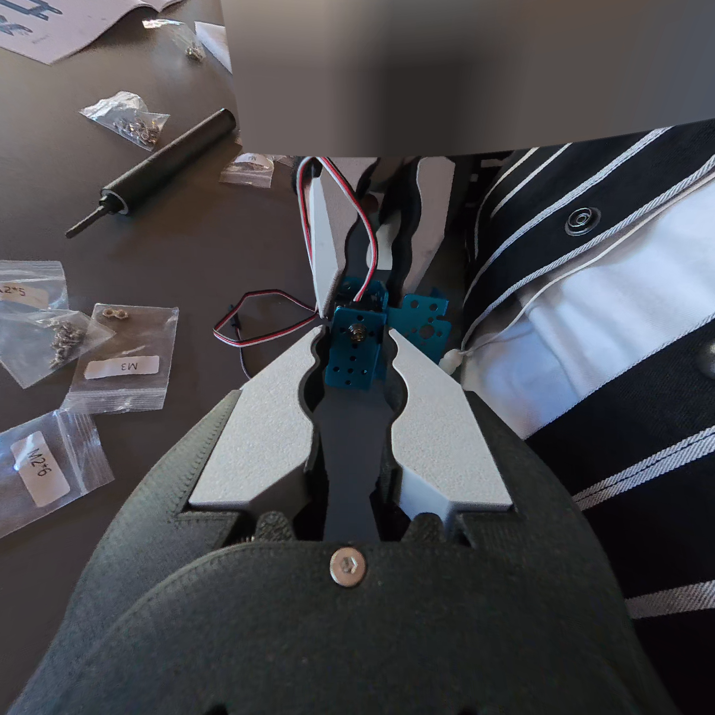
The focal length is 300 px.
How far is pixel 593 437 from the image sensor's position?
0.451ft

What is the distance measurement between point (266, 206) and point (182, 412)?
0.18 meters

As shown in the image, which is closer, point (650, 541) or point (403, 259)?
point (650, 541)

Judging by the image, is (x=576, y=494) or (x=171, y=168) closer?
(x=576, y=494)

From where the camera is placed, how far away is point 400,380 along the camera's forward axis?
3.91 inches

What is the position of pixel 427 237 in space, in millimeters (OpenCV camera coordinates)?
(37, -64, 160)

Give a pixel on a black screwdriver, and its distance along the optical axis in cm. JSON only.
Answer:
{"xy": [162, 174], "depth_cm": 21.2}

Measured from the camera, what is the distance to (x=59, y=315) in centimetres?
14.5

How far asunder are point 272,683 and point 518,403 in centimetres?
16.6

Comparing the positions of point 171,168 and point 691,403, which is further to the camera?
point 171,168

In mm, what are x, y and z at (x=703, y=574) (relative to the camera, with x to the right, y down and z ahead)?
(113, 71, 98)

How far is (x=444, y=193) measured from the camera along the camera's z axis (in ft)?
0.54

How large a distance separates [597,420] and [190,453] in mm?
164

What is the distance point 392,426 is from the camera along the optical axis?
81 millimetres

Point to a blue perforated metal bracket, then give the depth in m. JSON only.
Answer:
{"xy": [354, 354], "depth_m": 0.143}

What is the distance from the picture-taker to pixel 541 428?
0.15m

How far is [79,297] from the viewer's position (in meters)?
0.16

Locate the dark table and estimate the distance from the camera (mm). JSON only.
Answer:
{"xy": [162, 247], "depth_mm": 192}

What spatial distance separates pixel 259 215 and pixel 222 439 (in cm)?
21.0

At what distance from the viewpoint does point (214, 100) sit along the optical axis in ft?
0.98
